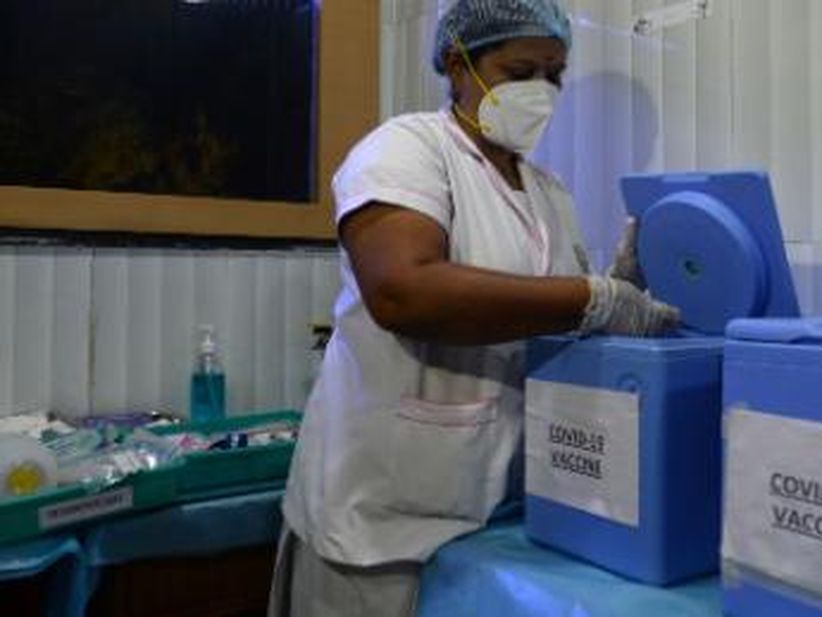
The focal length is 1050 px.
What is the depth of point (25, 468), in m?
1.728
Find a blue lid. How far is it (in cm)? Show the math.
Position in the image: (711, 246)
Edge pixels: (644, 177), (780, 315)
Size in pixels = sqrt((780 - 644)^2 + (315 - 177)^2) = 194 px
Actual size ≈ 29.4 cm
Depth = focal length * actual size / size in pixels = 1050 * 29.4 / 194 = 159.1 cm
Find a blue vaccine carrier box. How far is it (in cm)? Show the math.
Position in the image: (654, 387)
Edge pixels: (592, 558), (730, 172)
Size in pixels = sqrt((730 - 592)^2 + (558 - 172)^2) = 410 px
Actual size ≈ 55.2 cm
Depth = focal length * actual size / size in pixels = 1050 * 55.2 / 410 = 141.4 cm
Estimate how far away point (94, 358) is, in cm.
222.9
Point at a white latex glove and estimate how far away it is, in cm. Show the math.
Position in the image: (625, 310)
Edge pixels: (587, 303), (680, 320)
Size in pixels = sqrt((680 - 587)^2 + (320 - 303)^2) = 95 px
Actual size ≈ 13.5 cm
Depth = focal length * actual size / size in pixels = 1050 * 13.5 / 95 = 149.2 cm
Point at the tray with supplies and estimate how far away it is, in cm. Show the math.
Position in the image: (237, 453)
Edge pixels: (179, 470), (296, 434)
Size in pixels = sqrt((296 - 179)^2 + (470 - 434)^2) = 122 px
Actual size ≈ 23.0 cm
Depth = focal length * actual size / size in pixels = 1050 * 23.0 / 122 = 198.0 cm
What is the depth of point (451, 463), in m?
1.564
